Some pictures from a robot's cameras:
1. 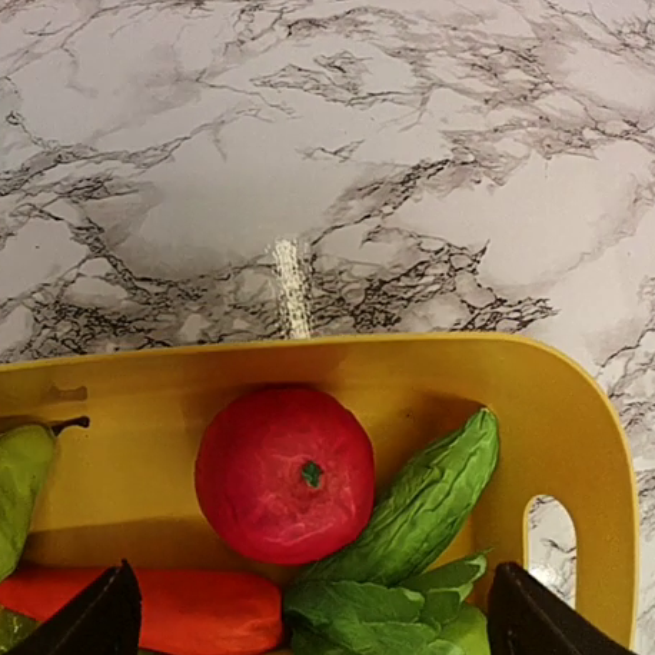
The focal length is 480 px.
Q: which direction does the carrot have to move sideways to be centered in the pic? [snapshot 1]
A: right
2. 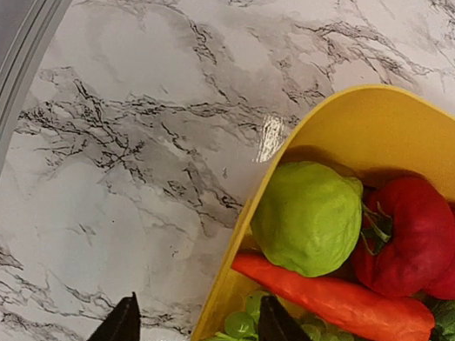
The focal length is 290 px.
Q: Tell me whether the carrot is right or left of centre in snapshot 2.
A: right
